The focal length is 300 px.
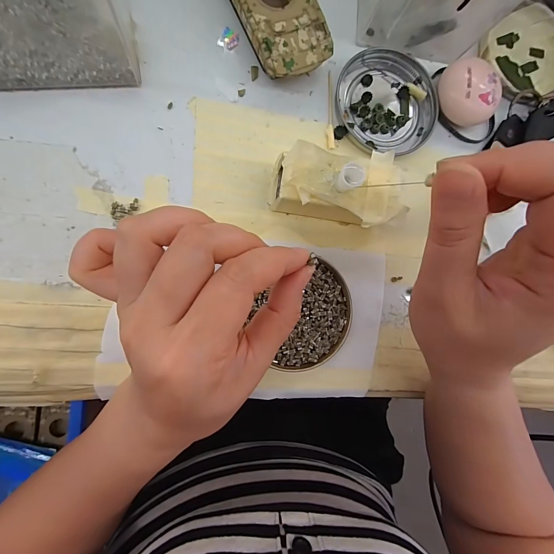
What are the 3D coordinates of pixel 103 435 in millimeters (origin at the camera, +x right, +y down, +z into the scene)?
(-101, 93, 177)

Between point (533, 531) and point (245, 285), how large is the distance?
0.296 metres

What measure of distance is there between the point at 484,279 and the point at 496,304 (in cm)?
1.2

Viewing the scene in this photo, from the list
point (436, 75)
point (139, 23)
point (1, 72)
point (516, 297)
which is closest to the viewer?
point (516, 297)

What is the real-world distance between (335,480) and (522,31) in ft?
1.387

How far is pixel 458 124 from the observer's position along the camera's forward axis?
0.765 feet

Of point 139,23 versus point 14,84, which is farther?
point 139,23

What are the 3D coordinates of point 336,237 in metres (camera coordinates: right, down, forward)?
(0.044, -0.029, 0.221)

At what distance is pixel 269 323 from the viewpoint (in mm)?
146

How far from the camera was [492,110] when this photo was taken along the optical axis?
0.227m

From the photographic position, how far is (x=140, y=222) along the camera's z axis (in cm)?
11.6

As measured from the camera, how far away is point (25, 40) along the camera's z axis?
0.179m

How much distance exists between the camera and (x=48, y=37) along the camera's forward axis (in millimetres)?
184

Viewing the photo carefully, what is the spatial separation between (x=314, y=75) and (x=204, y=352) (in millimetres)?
216

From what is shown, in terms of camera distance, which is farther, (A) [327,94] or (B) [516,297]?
(A) [327,94]

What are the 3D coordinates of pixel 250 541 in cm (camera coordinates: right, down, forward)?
(-1.7, 16.4, 18.7)

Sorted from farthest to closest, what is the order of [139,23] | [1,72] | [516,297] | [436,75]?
1. [436,75]
2. [139,23]
3. [1,72]
4. [516,297]

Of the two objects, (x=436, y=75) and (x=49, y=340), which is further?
(x=436, y=75)

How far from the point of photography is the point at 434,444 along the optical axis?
243 mm

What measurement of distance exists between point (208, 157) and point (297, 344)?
0.467ft

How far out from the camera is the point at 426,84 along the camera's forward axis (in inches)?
9.20

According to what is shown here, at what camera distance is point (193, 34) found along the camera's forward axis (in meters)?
0.211

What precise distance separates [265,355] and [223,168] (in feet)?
0.433
